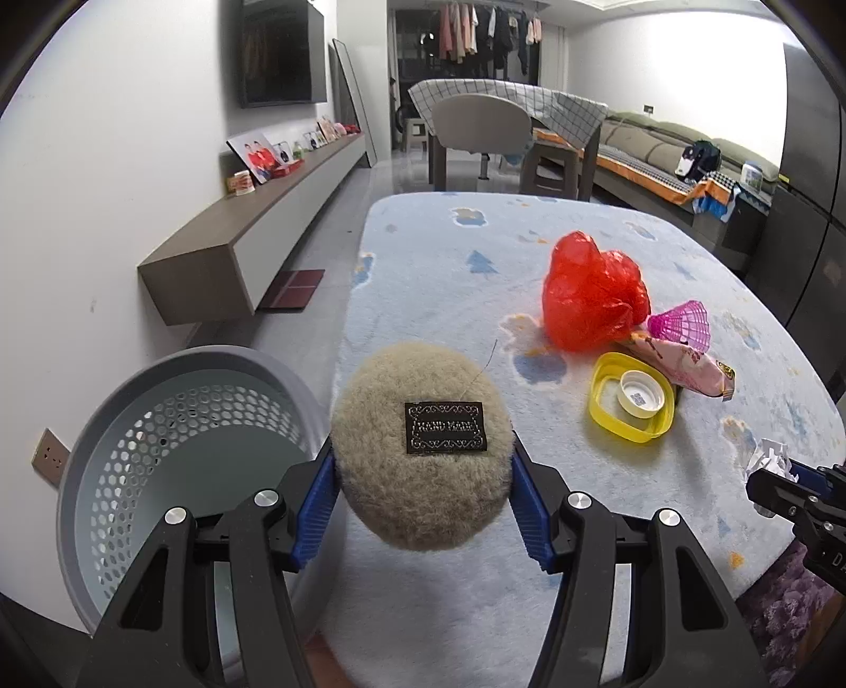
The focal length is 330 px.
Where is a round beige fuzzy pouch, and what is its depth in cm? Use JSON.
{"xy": [423, 445], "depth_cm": 9.2}
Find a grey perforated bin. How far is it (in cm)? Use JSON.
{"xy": [175, 455], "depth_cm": 25.5}
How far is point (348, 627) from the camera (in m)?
0.11
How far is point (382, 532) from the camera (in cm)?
8.8
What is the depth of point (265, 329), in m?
0.98
